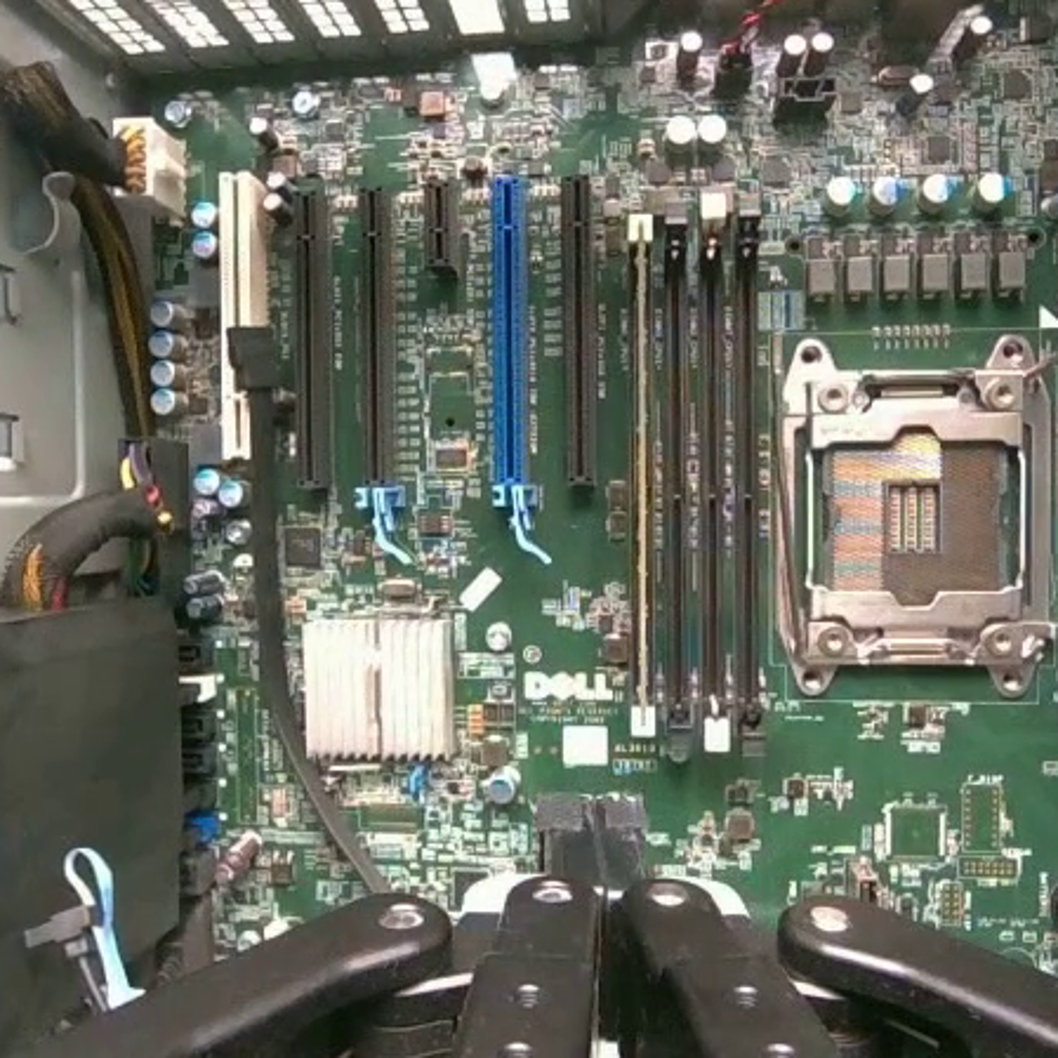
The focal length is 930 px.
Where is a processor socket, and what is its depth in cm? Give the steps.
Location: (913, 481)
Edge pixels: (912, 372), (915, 666)
Size in pixels = sqrt((915 - 912)^2 + (666 - 372)^2) = 294 px
Physical size: about 8.4 cm
Depth = focal length * physical size / size in pixels = 930 * 8.4 / 294 = 26.6 cm
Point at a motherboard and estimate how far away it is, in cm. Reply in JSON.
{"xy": [712, 533], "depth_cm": 27.2}
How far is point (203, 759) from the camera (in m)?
0.291
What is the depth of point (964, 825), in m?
0.268
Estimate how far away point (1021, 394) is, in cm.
25.7
